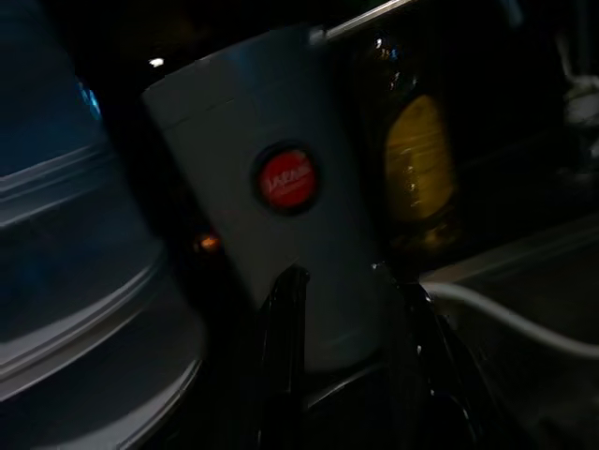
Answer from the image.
1. Measure how far the surface at (71, 55) and the surface at (263, 341) are from each other.
Approximately 38.5 cm.
2. What's the depth to the surface at (263, 341)?
Approximately 7.5 cm.
3. Now find how far the surface at (284, 187) is from the surface at (252, 172).
Approximately 2.2 cm.
